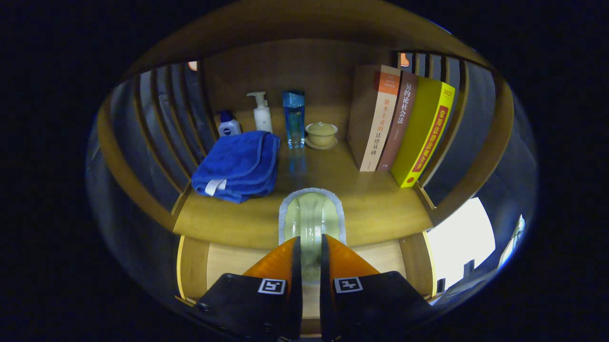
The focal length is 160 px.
For the countertop seen at <376, 209> versus the white pump bottle seen at <261, 114>, closer to the camera is the countertop.
The range from the camera to the saucer seen at <321, 147> is 418 mm.
Comparing the small squat dark-blue-capped bottle seen at <229, 124> and the folded blue towel seen at <240, 164>, the more distant object is the small squat dark-blue-capped bottle.
distance from the small squat dark-blue-capped bottle seen at <229, 124> to the countertop seen at <376, 209> is roughly 444 mm
The estimated depth of the surface at <408, 136> from the camera is 271 mm.
From the viewpoint of this photo, the tall blue translucent bottle seen at <294, 118> is 373 mm away.
The camera is separated from the surface at <201, 151> by 357 mm.
